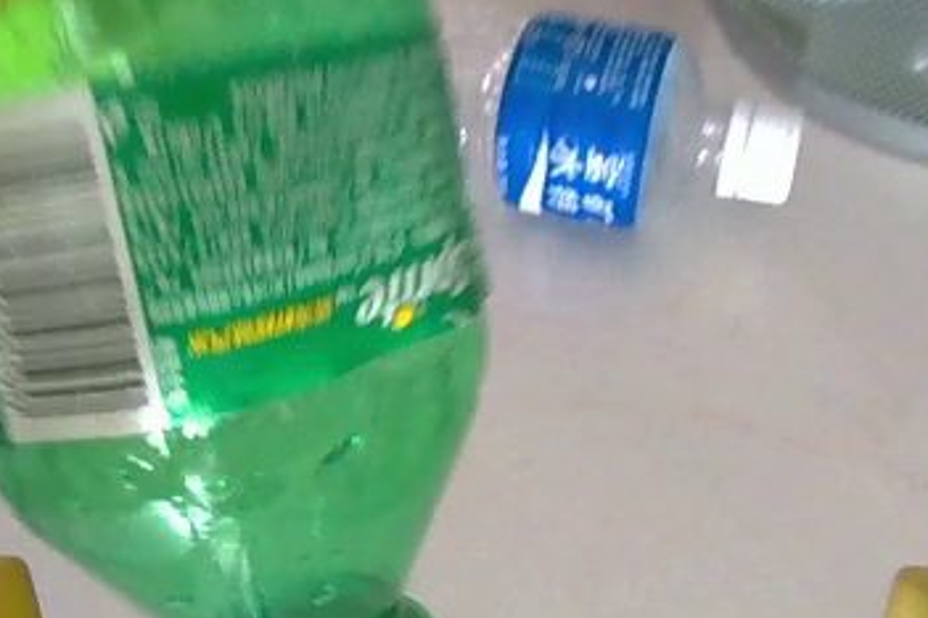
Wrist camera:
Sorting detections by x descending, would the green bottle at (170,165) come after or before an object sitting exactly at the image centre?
after
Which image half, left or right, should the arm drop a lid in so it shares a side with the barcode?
left
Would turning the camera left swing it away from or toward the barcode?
toward
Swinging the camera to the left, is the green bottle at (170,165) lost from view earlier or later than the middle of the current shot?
later
